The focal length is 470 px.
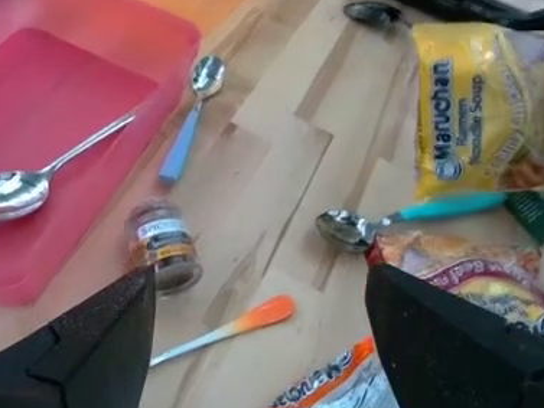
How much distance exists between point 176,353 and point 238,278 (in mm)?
70

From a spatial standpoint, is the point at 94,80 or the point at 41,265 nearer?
the point at 41,265

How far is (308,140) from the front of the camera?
42.8cm

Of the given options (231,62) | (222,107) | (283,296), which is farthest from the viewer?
(231,62)

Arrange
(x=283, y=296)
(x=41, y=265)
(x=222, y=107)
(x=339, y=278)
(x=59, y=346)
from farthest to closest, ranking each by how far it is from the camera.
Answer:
(x=222, y=107) → (x=339, y=278) → (x=283, y=296) → (x=41, y=265) → (x=59, y=346)

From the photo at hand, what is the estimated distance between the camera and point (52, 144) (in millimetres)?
349

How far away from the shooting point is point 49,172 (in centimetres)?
33.1

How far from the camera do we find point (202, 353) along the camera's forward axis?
0.294 metres

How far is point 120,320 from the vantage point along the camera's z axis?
7.6 cm

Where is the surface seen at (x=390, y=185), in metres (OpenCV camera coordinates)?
(0.102, -0.016, 0.422)

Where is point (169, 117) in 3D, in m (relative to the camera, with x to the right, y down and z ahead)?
(-0.089, -0.075, 0.398)

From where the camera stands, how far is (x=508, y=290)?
0.334m

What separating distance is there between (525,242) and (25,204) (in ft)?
1.325

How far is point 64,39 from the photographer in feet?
1.360

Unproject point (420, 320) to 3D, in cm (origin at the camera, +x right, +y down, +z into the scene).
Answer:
(2.6, 2.1, 8.6)

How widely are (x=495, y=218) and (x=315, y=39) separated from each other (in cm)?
25.8

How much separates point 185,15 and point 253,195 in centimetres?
18.3

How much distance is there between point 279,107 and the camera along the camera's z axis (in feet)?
1.453

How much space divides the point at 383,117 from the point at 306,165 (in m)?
0.114

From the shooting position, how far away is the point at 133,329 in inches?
3.31

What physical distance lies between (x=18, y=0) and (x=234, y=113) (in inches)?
8.46

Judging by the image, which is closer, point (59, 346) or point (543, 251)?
point (59, 346)

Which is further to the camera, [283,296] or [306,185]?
[306,185]
